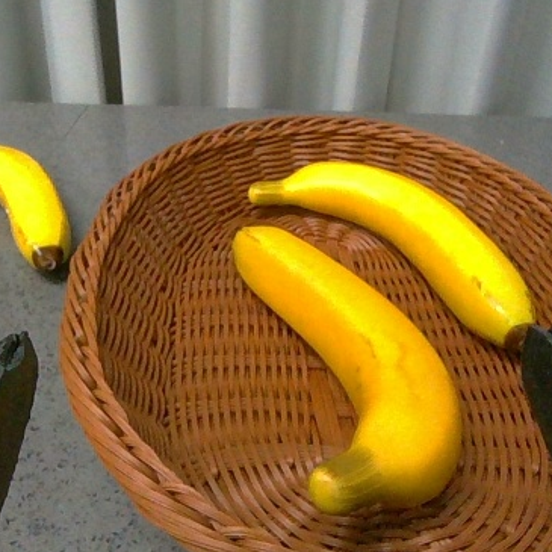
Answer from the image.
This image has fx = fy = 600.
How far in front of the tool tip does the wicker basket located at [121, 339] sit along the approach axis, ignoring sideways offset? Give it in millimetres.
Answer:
127
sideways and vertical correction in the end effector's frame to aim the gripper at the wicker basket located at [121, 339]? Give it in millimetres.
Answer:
left by 49, down by 114
